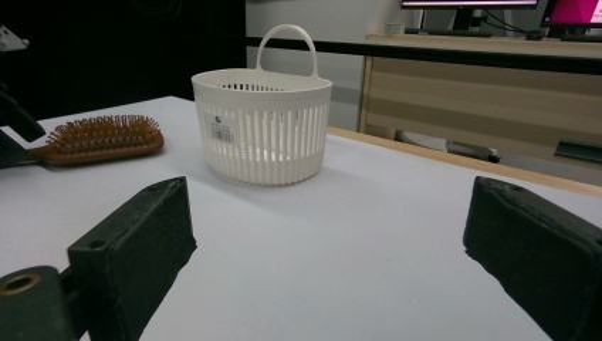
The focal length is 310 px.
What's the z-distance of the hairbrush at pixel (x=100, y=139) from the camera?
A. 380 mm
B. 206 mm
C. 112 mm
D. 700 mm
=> A
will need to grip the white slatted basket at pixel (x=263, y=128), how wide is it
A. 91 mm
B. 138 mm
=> B
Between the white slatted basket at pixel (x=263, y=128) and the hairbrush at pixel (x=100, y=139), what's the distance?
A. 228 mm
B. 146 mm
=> A
